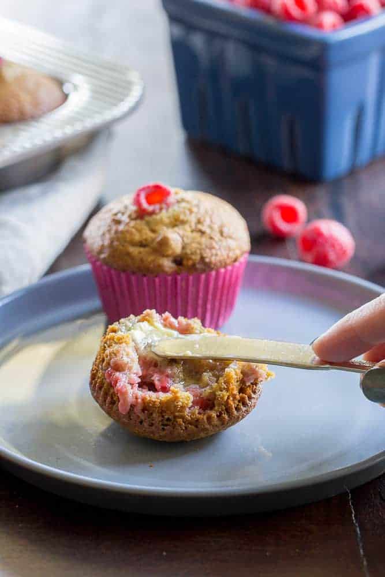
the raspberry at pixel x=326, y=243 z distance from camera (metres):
0.621
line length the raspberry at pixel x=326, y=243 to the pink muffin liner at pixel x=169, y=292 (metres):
0.100
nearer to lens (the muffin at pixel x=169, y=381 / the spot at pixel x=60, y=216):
muffin at pixel x=169, y=381
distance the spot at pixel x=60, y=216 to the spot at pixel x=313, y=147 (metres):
0.142
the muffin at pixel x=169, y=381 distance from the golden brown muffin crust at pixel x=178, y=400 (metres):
0.012
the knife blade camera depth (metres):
0.473
